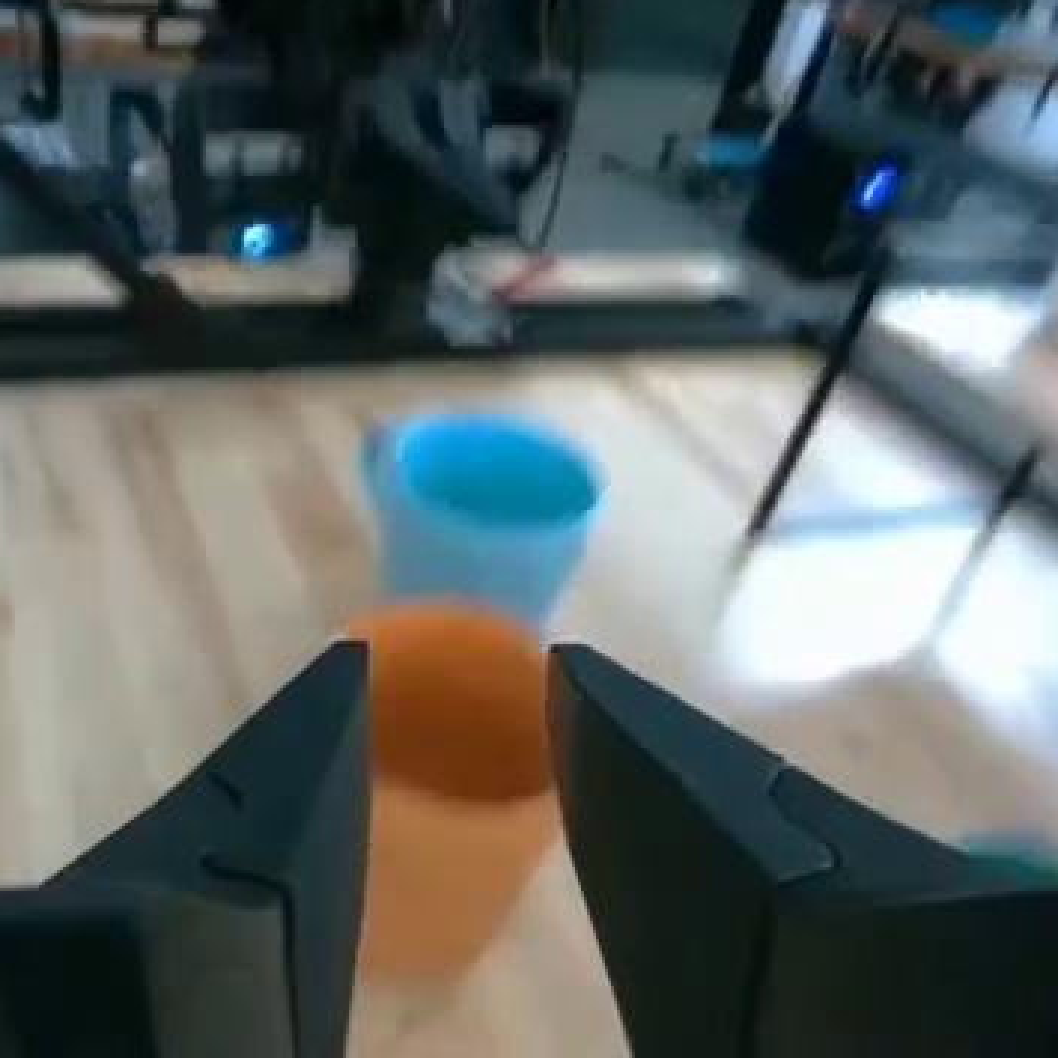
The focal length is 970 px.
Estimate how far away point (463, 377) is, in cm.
66.3
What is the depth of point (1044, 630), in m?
0.526
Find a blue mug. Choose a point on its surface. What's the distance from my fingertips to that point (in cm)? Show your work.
Where the fingertips would meet: at (485, 686), depth ≈ 10.9 cm
Blue mug: at (487, 490), depth ≈ 43.2 cm
Ahead = object depth - fingertip depth = 43.2 - 10.9 = 32.3 cm
Right of the fingertips ≈ 3.2 cm
Down from the fingertips ≈ -3.2 cm
Distance = √(ahead² + right² + down²) = √(32.3² + 3.2² + (-3.2)²) = 32.6 cm
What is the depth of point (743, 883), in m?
0.065
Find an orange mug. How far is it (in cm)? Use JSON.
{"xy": [466, 818], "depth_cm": 25.0}
